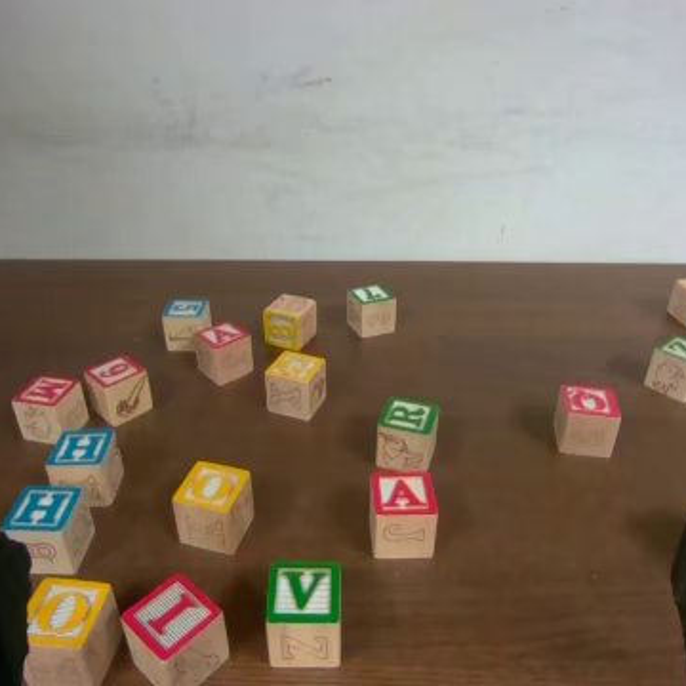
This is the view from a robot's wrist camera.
Prompt: teleop here, will the yellow block near (214, 483) fit between the pads at 6.1 cm open?
Response: Yep

Prompt: Please report the distance between the lens and the yellow block near (214, 483). Use cm. Answer in a sentence.
Response: It's 31.1 cm away.

